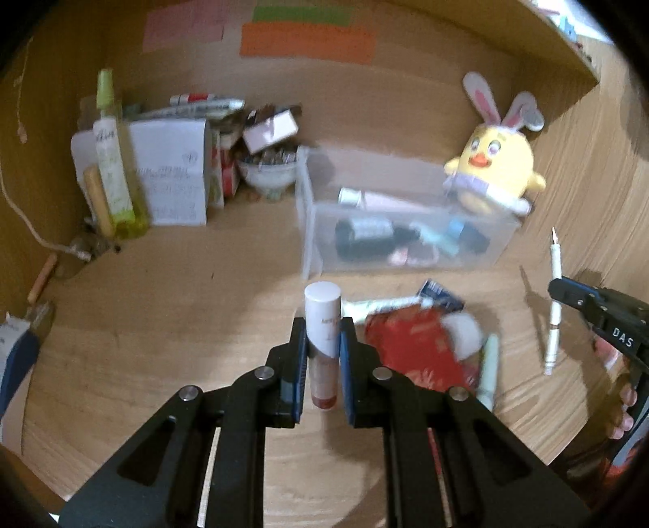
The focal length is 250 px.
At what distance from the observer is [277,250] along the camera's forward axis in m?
0.265

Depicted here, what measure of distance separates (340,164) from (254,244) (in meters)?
0.159

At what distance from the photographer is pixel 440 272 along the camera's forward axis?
0.265m

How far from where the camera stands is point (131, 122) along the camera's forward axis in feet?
0.615

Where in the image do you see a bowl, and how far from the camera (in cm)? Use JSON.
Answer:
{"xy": [268, 175], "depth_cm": 31.7}

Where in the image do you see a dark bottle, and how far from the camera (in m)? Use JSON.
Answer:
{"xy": [365, 238], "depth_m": 0.217}

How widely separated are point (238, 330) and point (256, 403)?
135 mm

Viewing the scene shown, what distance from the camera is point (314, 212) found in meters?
0.186

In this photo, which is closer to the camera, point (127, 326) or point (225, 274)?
point (127, 326)

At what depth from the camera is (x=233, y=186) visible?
32.4cm

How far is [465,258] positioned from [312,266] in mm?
179

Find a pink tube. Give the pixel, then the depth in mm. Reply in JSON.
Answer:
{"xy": [385, 200], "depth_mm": 351}

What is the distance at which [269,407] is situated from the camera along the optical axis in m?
0.065

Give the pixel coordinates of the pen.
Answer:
(555, 312)

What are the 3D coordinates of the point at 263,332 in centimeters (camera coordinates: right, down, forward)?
(-4.9, 5.5, 18.9)

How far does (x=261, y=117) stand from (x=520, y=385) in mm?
423

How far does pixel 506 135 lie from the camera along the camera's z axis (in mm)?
295

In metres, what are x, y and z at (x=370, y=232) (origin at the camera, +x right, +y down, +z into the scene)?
(0.041, -0.026, 0.213)

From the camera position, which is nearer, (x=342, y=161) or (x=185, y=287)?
(x=185, y=287)

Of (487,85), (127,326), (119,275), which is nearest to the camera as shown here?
(127,326)

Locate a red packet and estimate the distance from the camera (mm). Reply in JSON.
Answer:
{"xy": [417, 346], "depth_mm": 163}

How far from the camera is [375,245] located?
226 mm

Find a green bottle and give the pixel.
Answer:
[112,162]
